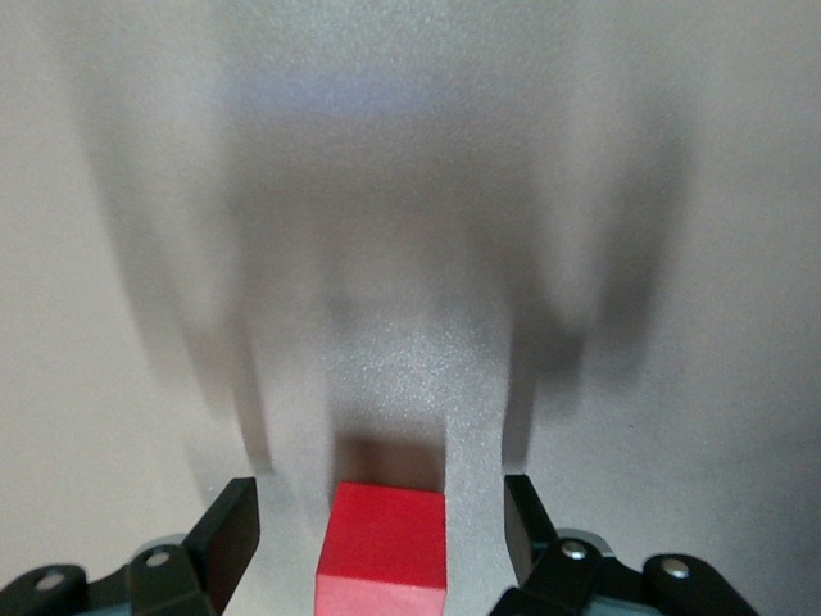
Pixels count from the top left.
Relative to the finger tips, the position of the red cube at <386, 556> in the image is lower.
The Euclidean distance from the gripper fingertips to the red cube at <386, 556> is 2.8 cm.
